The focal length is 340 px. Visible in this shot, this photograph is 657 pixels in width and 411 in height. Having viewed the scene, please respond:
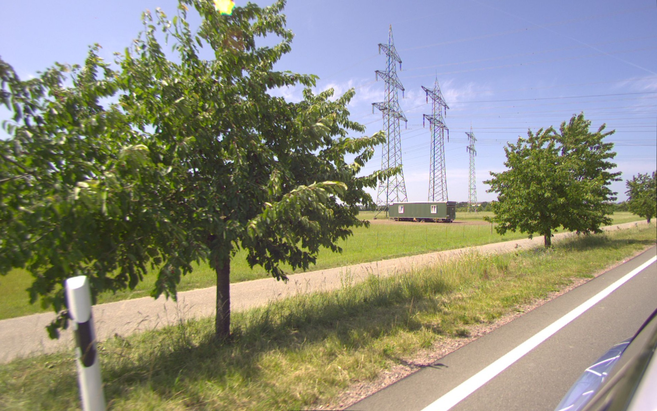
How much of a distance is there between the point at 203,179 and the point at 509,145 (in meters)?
16.5

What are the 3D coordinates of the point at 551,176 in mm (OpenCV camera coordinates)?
(8770, -937, 13082)

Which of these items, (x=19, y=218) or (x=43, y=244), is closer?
(x=19, y=218)

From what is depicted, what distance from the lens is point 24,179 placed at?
3.69 meters

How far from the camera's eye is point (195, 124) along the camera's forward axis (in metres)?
4.32

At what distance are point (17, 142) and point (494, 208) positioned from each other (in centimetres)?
1646

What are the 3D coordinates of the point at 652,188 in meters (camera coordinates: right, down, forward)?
(33.95, -1.31, 35.13)

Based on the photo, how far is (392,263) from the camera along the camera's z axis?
1524cm

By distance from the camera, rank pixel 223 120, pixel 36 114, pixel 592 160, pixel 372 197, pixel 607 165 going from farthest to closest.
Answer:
pixel 607 165
pixel 592 160
pixel 372 197
pixel 223 120
pixel 36 114

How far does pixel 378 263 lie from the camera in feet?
50.5

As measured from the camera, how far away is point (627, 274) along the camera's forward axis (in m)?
7.18

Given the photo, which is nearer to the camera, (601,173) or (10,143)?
(10,143)

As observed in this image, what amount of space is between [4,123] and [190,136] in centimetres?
168

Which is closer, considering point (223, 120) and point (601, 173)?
point (223, 120)

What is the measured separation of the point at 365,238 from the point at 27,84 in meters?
24.2

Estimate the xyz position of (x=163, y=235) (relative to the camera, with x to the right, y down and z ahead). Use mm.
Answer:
(-1626, 331, 3426)

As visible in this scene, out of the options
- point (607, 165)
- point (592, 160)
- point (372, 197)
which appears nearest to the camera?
point (372, 197)

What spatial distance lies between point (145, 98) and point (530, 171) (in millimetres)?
14936

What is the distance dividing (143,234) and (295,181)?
209cm

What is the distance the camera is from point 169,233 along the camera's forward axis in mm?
3323

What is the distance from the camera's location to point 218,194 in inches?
161

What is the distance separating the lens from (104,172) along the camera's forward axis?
3.17 meters

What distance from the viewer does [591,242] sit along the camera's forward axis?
13.8 meters
